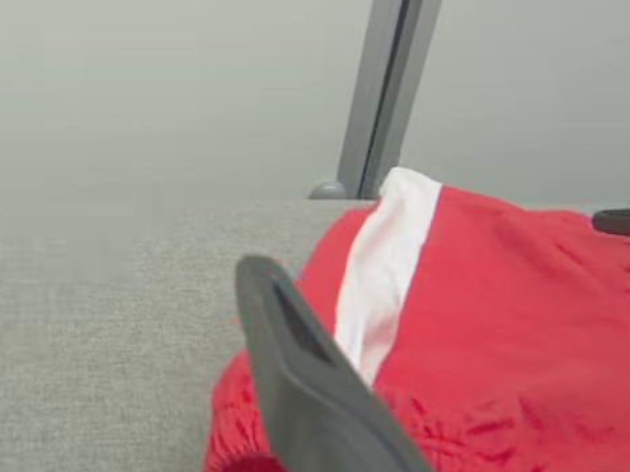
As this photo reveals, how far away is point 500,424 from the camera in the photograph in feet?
0.647

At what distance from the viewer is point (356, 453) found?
0.074 m

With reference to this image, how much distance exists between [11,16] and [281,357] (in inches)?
23.87

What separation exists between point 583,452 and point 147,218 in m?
0.253

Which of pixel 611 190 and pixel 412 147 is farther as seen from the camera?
pixel 611 190

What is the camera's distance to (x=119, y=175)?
68.9cm

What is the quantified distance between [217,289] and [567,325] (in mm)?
143

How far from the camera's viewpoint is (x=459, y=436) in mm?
191

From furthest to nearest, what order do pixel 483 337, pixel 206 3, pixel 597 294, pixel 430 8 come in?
pixel 430 8
pixel 206 3
pixel 597 294
pixel 483 337

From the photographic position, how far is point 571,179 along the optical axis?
0.853m

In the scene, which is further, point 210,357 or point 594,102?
point 594,102

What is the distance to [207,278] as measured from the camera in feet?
1.072

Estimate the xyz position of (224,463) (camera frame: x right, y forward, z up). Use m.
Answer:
(-0.022, 0.164, -0.056)

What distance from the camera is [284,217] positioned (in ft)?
1.346

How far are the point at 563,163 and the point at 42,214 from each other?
639 mm

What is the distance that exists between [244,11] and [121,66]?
0.130 meters

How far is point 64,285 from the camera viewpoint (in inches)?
11.92

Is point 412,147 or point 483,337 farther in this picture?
point 412,147

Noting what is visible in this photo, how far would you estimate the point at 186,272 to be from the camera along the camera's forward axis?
329mm

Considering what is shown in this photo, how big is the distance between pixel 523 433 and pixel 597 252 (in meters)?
0.159

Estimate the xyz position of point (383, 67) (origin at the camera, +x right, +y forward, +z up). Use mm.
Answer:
(66, 717, 173)

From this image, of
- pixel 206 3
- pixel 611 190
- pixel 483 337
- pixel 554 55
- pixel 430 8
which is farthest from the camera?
pixel 611 190

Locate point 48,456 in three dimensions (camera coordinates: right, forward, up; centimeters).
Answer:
(-8.8, 21.1, -7.6)
